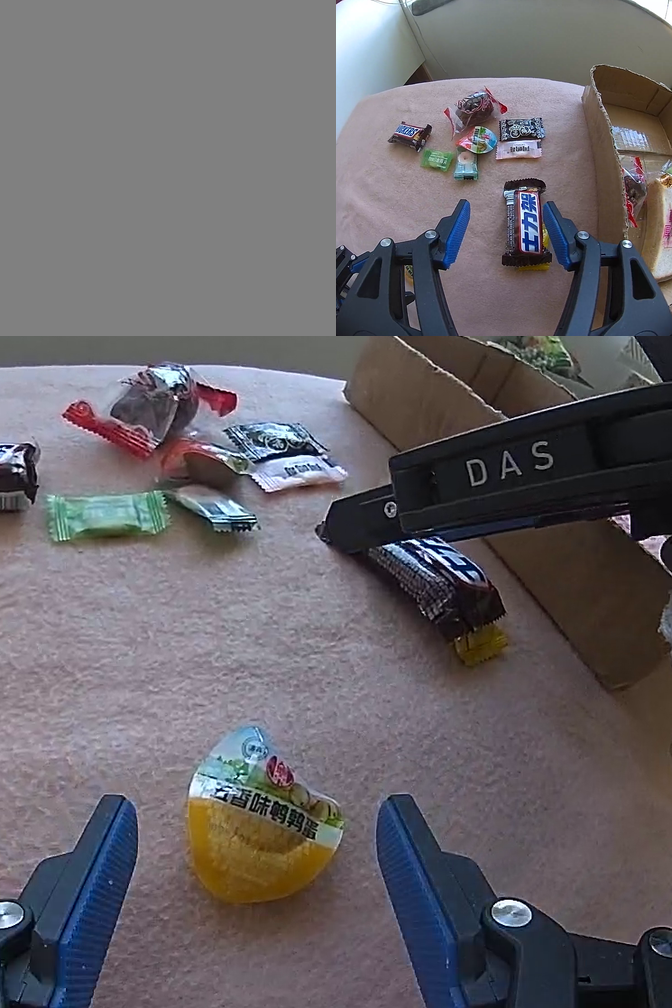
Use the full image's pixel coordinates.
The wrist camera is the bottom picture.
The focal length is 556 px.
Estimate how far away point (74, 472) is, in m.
0.223
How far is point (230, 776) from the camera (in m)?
0.138
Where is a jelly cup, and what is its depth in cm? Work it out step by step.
Position in the image: (264, 841)
Endpoints: (195, 771), (309, 885)
Apparent size = √((309 − 195)² + (885 − 771)²) = 161 px
True size ≈ 4.1 cm
Depth = focal length × true size ÷ apparent size = 556 × 4.1 ÷ 161 = 14.2 cm
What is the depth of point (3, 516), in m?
0.196
